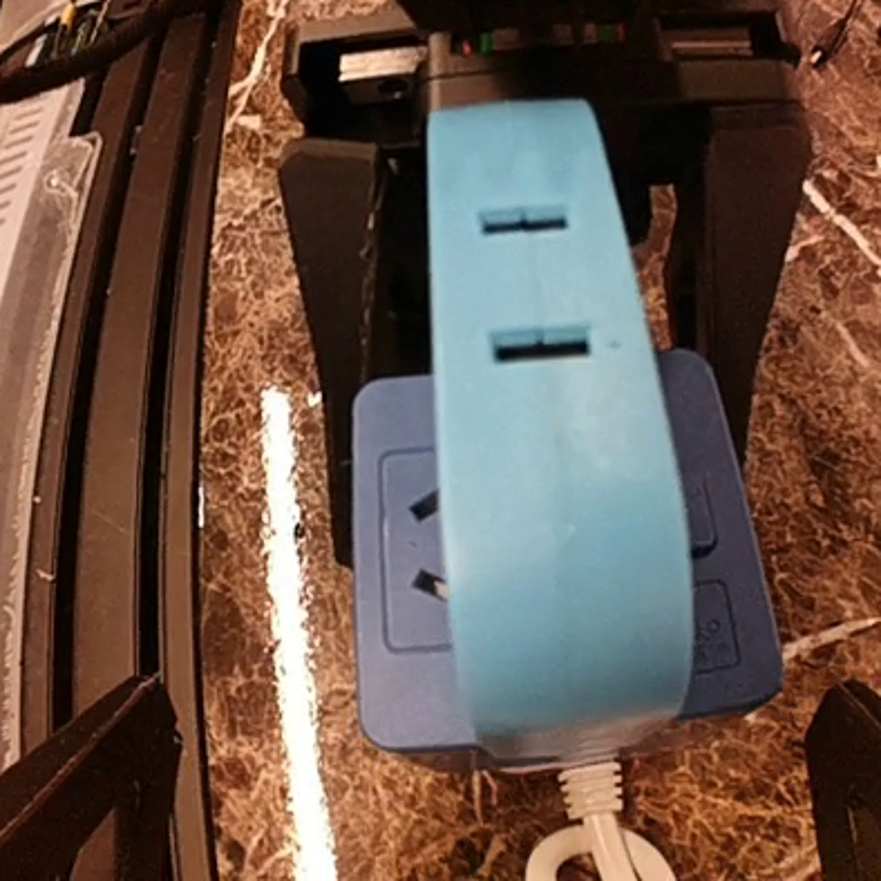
Getting the fingertips onto the light blue plug block located at x=562, y=499 requires moving 0.2 inches right, 2.2 inches up and 0.8 inches back.
